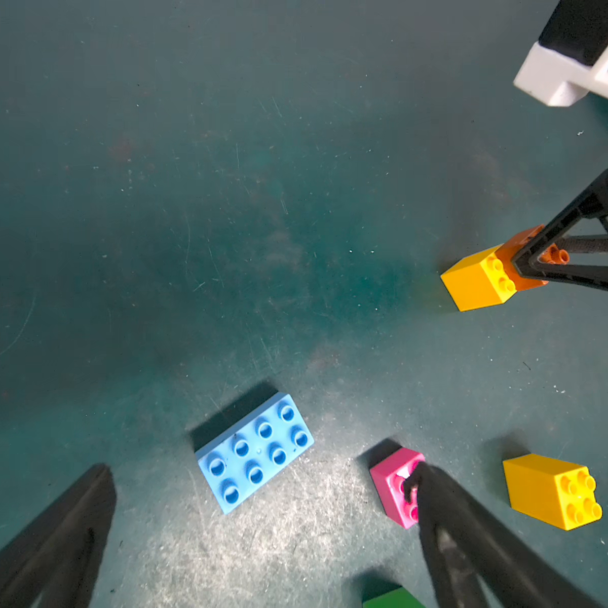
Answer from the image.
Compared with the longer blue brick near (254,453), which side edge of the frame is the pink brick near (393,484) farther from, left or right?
left
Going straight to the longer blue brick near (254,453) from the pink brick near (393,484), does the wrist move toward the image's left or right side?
left
